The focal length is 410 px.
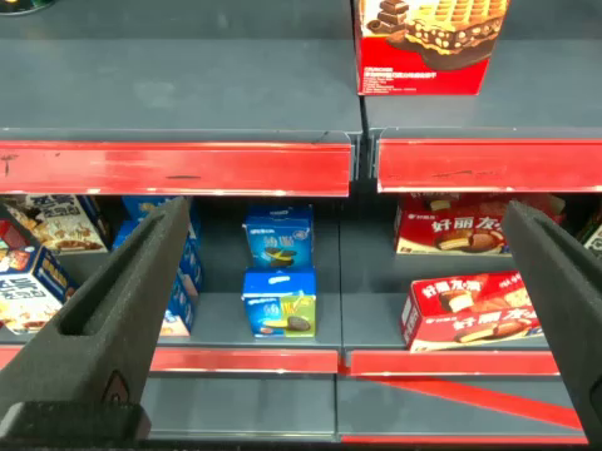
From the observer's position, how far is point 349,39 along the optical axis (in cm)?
38.4

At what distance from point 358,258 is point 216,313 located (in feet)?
0.801

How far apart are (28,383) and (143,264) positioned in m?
0.032

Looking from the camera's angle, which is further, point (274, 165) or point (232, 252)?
point (232, 252)

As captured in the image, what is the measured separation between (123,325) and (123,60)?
14.36 inches

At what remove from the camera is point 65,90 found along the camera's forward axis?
35.3 centimetres

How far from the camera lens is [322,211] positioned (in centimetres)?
74.7

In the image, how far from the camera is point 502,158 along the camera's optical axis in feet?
0.953

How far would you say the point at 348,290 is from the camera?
0.653 metres

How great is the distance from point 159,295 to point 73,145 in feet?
0.869

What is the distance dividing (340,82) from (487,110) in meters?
0.120

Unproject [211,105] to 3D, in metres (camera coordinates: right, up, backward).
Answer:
(-0.072, 0.097, -0.337)

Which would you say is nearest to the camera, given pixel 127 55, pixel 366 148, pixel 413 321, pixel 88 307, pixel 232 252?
pixel 88 307

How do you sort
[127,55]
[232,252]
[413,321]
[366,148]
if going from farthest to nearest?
1. [232,252]
2. [413,321]
3. [127,55]
4. [366,148]

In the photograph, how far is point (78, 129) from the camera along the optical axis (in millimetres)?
319

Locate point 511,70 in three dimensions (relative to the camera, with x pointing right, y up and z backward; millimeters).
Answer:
(175, 129, -333)

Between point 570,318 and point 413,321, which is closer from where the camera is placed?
point 570,318

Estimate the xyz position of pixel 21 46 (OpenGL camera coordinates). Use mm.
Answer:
(-261, 168, -396)

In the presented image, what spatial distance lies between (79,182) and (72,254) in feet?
1.402

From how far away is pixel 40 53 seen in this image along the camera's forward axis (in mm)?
388

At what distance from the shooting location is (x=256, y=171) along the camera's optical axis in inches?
12.52

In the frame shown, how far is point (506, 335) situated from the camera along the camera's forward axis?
21.86 inches

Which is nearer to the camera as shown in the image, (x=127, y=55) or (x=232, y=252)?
(x=127, y=55)
